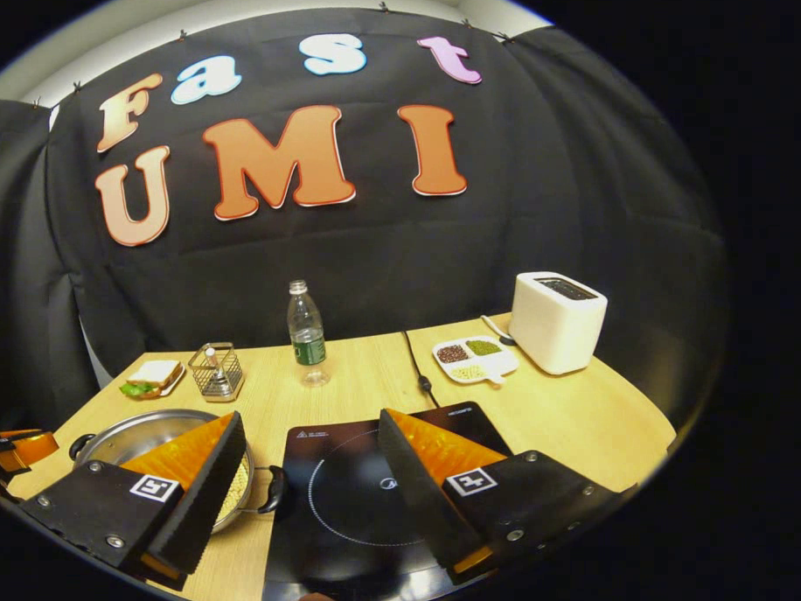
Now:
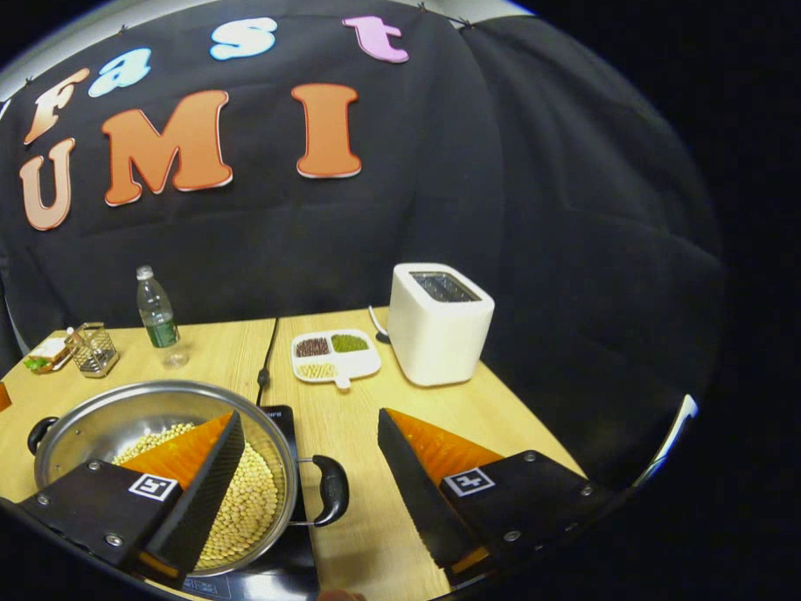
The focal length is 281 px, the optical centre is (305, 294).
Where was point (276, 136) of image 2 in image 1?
[388, 153]
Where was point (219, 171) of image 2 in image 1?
[342, 188]
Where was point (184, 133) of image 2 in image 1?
[301, 147]
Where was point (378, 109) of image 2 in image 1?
[470, 130]
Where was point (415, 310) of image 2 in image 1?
[552, 308]
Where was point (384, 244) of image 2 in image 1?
[490, 258]
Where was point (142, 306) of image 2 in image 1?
[293, 322]
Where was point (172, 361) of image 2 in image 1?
[312, 379]
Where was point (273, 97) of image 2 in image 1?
[380, 115]
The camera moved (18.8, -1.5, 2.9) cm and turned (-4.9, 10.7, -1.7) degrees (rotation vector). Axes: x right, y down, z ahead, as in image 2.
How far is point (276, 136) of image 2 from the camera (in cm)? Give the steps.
Same point in image 1: (388, 153)
Lens distortion: too large to triangulate
Estimated depth ≈ 58.2 cm
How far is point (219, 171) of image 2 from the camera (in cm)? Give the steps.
Same point in image 1: (342, 188)
Lens distortion: too large to triangulate
Estimated depth ≈ 60.5 cm
